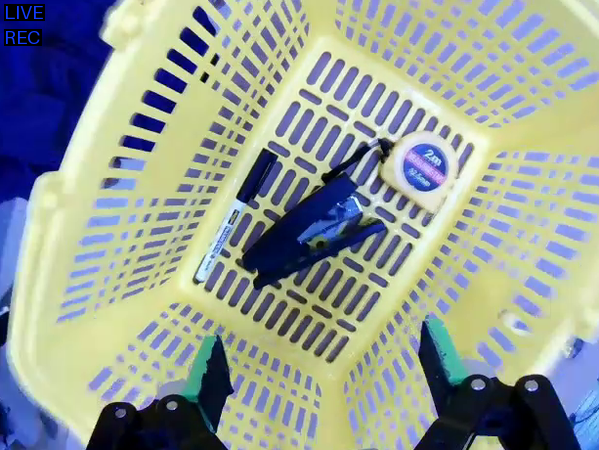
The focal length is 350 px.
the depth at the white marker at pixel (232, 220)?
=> 12.8 inches
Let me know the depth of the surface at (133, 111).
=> 6.0 inches
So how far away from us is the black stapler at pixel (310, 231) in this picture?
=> 11.6 inches
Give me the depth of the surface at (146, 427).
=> 3.4 inches
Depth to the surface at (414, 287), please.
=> 12.0 inches
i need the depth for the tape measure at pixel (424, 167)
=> 11.1 inches
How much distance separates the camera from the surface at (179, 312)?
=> 12.2 inches
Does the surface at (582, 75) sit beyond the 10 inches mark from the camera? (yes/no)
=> no
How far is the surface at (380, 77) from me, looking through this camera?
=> 11.6 inches
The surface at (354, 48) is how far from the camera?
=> 11.4 inches
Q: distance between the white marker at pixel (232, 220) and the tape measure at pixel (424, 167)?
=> 7.0 inches
